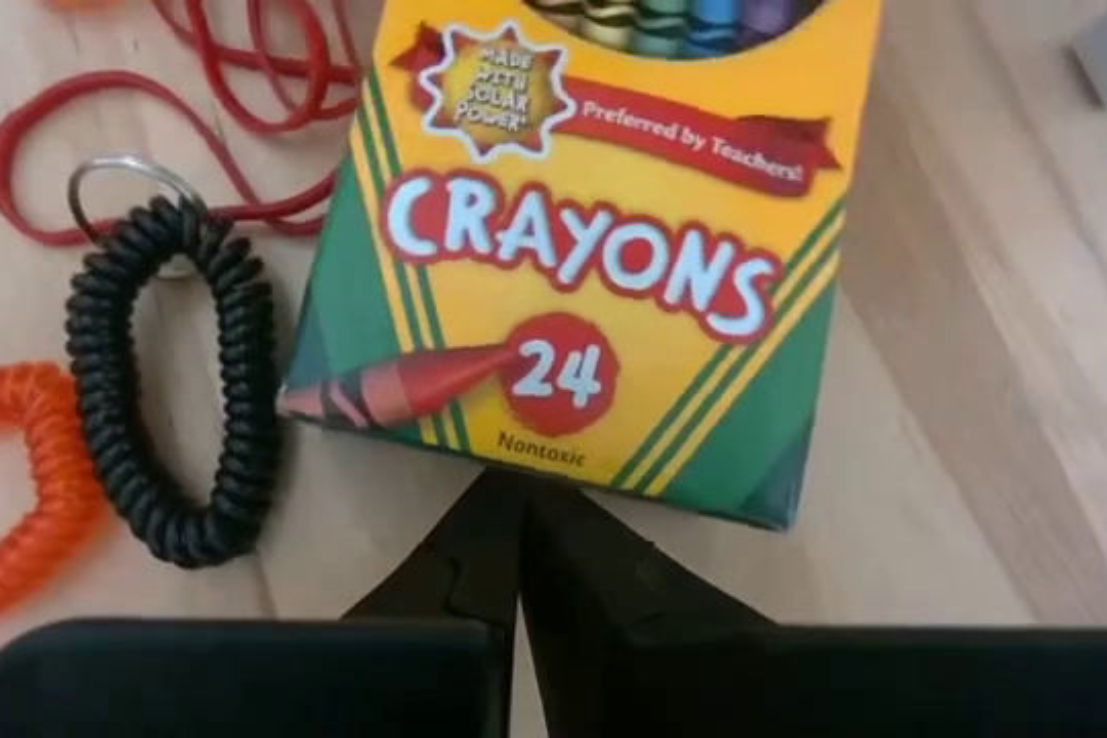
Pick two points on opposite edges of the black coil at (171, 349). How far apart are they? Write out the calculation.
Physical size: about 6.2 cm
Endpoints: (160, 197), (188, 567)
Apparent size = sqrt((188 - 160)^2 + (567 - 197)^2) = 371 px
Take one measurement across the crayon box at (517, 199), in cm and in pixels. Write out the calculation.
Physical size: about 6.8 cm
Endpoints: (343, 163), (835, 266)
Apparent size = sqrt((835 - 343)^2 + (266 - 163)^2) = 503 px
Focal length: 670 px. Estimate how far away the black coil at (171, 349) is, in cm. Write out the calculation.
Distance from the camera = focal length * physical size / apparent size = 670 * 6.2 / 371 = 11.2 cm
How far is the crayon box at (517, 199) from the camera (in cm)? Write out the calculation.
Distance from the camera = focal length * physical size / apparent size = 670 * 6.8 / 503 = 9.1 cm
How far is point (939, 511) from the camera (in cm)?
11.4
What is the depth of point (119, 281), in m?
0.111
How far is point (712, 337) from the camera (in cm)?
8.7
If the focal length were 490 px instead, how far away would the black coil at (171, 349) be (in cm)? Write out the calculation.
Distance from the camera = focal length * physical size / apparent size = 490 * 6.2 / 371 = 8.2 cm
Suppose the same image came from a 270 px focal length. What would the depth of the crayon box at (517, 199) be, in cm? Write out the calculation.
Distance from the camera = focal length * physical size / apparent size = 270 * 6.8 / 503 = 3.7 cm
